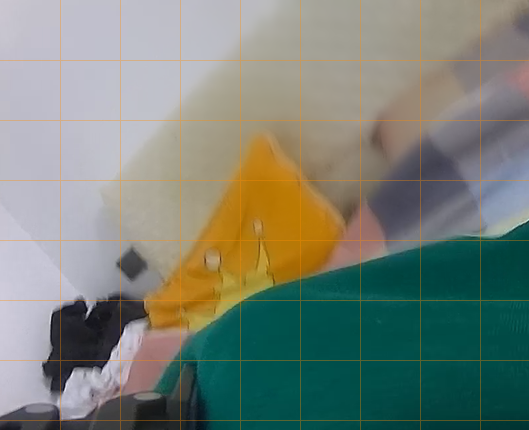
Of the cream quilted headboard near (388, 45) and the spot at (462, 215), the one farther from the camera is the cream quilted headboard near (388, 45).
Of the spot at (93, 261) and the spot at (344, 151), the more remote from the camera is the spot at (93, 261).
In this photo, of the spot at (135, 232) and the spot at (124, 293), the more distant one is the spot at (124, 293).
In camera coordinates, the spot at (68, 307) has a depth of 1.63 meters.
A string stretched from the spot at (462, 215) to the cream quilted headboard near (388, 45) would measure 0.53 meters.
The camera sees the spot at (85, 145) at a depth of 1.55 meters.
